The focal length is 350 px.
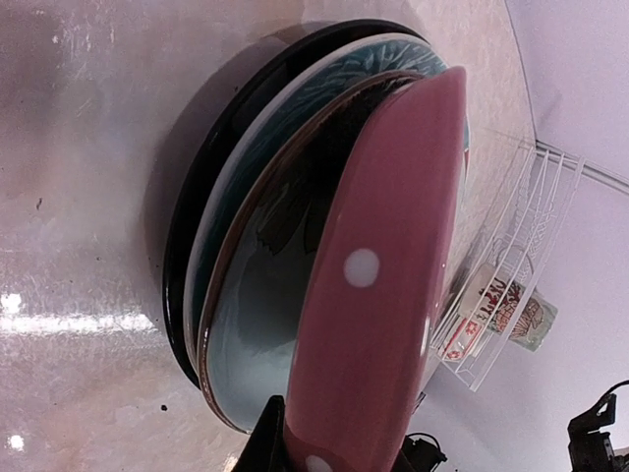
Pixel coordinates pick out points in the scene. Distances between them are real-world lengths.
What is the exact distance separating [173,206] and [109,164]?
3.1 centimetres

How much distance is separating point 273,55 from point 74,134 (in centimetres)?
8.2

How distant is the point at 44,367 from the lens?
0.104 metres

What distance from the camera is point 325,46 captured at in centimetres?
10.3

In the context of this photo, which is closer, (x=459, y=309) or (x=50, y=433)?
(x=50, y=433)

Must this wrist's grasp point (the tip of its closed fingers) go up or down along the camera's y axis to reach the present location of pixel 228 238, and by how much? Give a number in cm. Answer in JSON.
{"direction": "up", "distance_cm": 5.0}

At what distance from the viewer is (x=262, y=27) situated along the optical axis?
118 millimetres

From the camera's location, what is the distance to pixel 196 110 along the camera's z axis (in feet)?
0.378

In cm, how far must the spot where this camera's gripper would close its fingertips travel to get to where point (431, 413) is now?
95.0

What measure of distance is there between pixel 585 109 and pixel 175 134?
647 millimetres

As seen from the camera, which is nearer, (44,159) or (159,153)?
(44,159)

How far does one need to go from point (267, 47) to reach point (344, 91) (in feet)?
0.143

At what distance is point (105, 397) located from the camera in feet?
0.436

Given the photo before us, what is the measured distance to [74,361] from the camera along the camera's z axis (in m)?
0.114

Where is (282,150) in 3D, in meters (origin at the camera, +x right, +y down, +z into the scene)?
(-0.009, -0.024, 0.095)

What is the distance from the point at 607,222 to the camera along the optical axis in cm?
63.3

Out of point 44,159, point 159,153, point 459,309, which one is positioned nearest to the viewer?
point 44,159

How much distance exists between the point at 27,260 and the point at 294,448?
0.337 ft

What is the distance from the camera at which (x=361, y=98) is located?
0.103 metres

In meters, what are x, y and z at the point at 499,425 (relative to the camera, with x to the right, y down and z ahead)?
(0.487, 0.498, 0.736)

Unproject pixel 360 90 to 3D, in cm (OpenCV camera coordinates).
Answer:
(1.4, -4.6, 10.2)

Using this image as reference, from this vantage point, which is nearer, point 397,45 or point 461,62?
point 397,45

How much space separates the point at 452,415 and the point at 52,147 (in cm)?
101.5

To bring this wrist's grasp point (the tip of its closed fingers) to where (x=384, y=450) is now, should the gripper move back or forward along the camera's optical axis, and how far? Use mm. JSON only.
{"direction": "back", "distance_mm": 41}

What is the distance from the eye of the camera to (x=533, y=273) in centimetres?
41.2

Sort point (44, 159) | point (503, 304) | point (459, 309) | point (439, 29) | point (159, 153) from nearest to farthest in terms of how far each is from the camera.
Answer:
point (44, 159) → point (159, 153) → point (439, 29) → point (503, 304) → point (459, 309)

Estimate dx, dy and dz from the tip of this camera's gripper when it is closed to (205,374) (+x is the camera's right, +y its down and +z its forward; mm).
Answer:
(-36, -7, 6)
